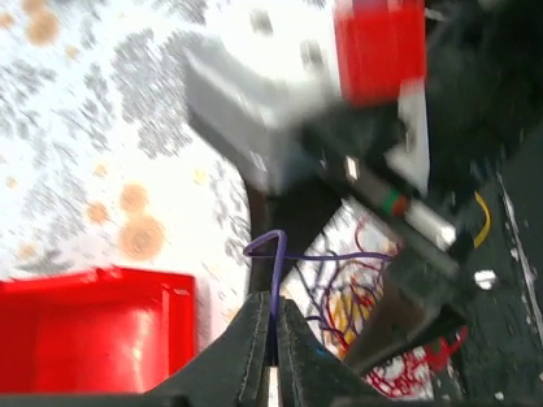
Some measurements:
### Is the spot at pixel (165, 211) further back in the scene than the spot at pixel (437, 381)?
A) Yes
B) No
A

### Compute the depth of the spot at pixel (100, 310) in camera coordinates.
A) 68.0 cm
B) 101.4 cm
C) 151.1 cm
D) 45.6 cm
D

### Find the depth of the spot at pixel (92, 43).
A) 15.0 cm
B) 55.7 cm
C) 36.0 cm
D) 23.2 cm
B

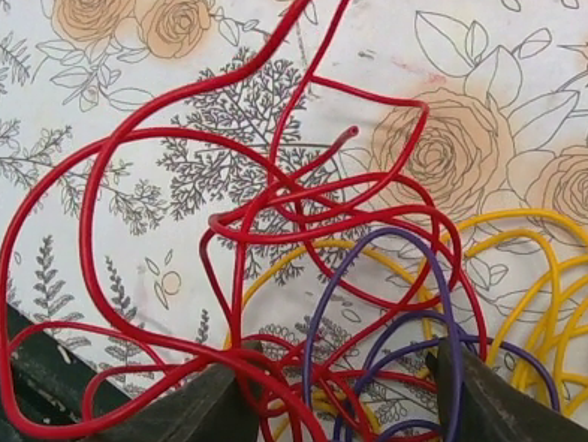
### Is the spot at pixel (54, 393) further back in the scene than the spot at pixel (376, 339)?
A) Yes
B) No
A

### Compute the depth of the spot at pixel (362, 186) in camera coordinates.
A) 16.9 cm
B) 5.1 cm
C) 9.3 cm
A

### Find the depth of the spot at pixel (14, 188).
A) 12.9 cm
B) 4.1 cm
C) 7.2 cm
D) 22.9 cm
D

